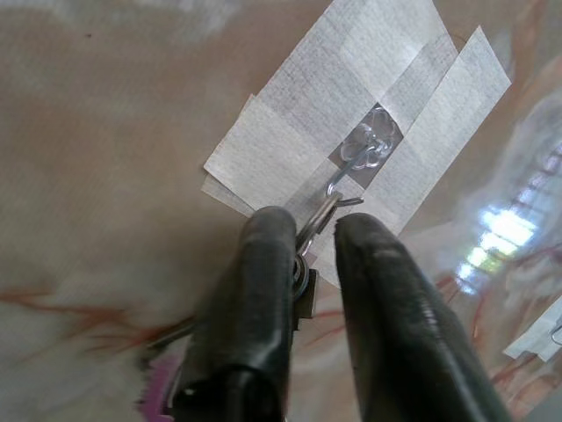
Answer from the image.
> I want to know how far the keys at 303,280 is from the camera. Round it.
13 cm.
> Would you say the taped hook at 343,170 or the point at 183,127 is farther from the camera?
The taped hook at 343,170.
> Tell me how far into the scene the point at 205,143 sits, measured from the camera. Round it.
10 cm.
> What's the camera depth reading for the point at 421,108? Round it.
13 cm.
> Tell me the distance from the camera to the point at 128,186. Round it.
9 cm.
